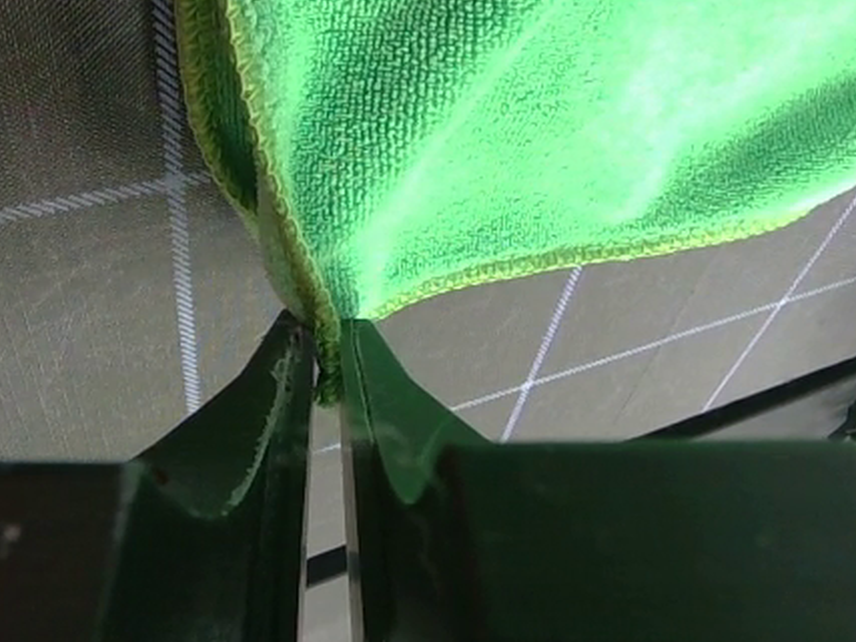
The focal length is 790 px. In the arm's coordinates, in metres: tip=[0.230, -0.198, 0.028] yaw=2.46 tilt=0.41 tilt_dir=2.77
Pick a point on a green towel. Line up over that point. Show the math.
Green towel: pixel (600, 11)
Going straight down, the gripper lands at: (296, 277)
Error right in the image ≈ 0.056 m
Error up in the image ≈ 0.050 m
Image right, in the arm's axes = (cos(yaw), sin(yaw)) = (cos(2.46), sin(2.46)) = (-0.777, 0.630)
Image up, in the arm's axes = (-sin(yaw), cos(yaw)) = (-0.630, -0.777)
Move = error right × image right + error up × image up = 0.056 × (-0.777, 0.630) + 0.050 × (-0.630, -0.777) = (-0.075, -0.004) m
Target = tip + move = (0.230, -0.198) + (-0.075, -0.004) = (0.155, -0.202) m
Distance to move = √((-0.075)² + (-0.004)²) = 0.075 m
Lined up already (within 0.02 m)? 0.075 ≥ 0.02, so no
